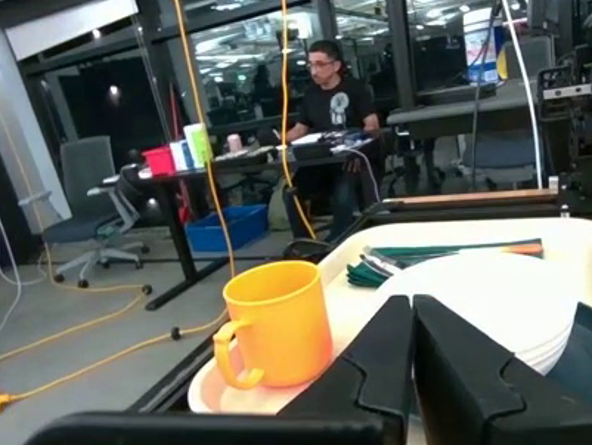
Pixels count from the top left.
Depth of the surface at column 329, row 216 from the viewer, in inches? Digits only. 113
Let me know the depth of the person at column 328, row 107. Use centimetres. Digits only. 292
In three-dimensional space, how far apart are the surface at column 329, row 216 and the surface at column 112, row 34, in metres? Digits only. 2.58
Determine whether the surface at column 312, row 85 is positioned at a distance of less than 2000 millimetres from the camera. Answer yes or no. no
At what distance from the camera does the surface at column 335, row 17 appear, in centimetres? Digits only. 351
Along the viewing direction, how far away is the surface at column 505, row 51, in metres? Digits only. 1.23
